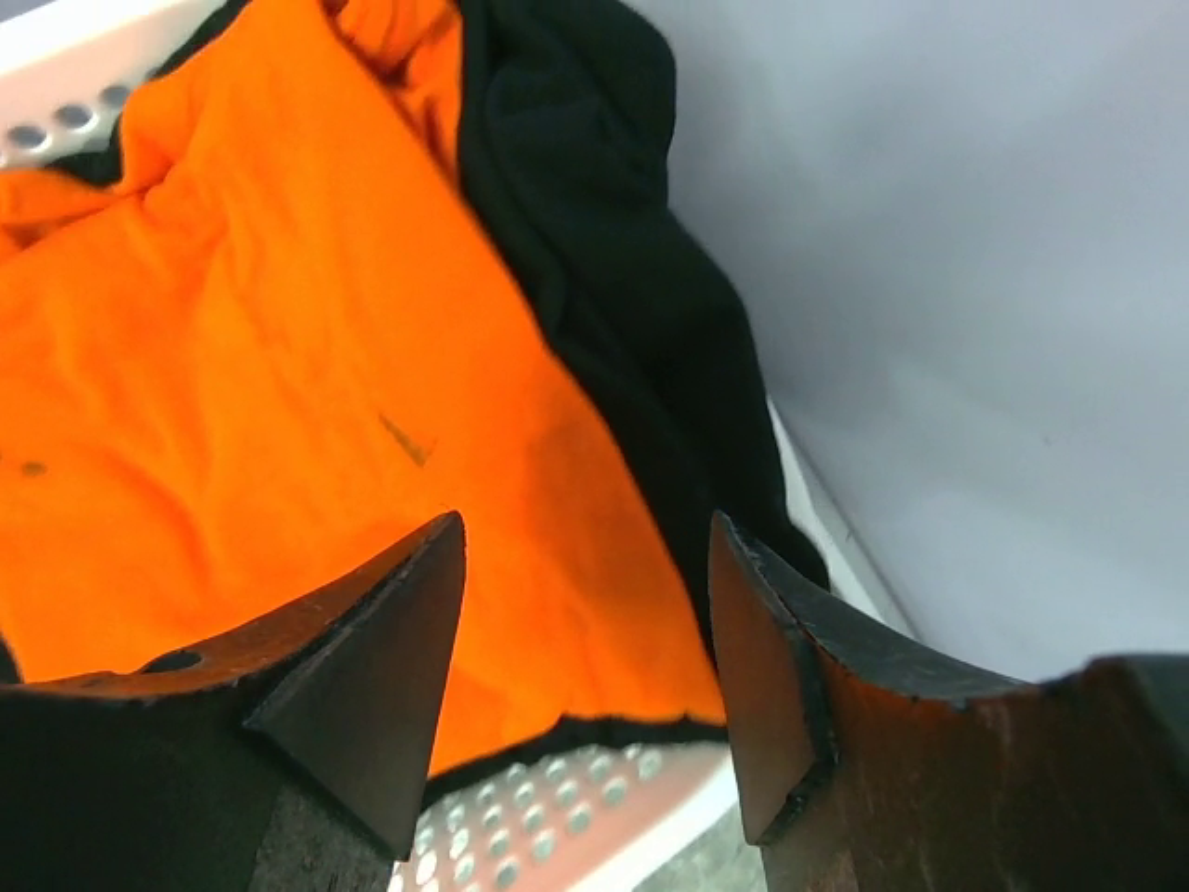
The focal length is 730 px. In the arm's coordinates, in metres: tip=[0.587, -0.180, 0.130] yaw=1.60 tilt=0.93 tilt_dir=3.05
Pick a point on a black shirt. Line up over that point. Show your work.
Black shirt: pixel (615, 242)
Going straight down, the gripper lands at: (572, 525)
Offset right in the image ≈ 0.008 m
Offset up in the image ≈ 0.061 m
Image right, in the arm's axes = (cos(yaw), sin(yaw)) = (cos(1.60), sin(1.60)) = (-0.029, 1.000)
Image up, in the arm's axes = (-sin(yaw), cos(yaw)) = (-1.000, -0.029)
Move = offset right × image right + offset up × image up = 0.008 × (-0.029, 1.000) + 0.061 × (-1.000, -0.029) = (-0.061, 0.006) m
Target = tip + move = (0.587, -0.180) + (-0.061, 0.006) = (0.526, -0.174) m
Distance to move = √((-0.061)² + 0.006²) = 0.061 m
Lined up before moving (within 0.02 m)? 0.061 ≥ 0.02, so no
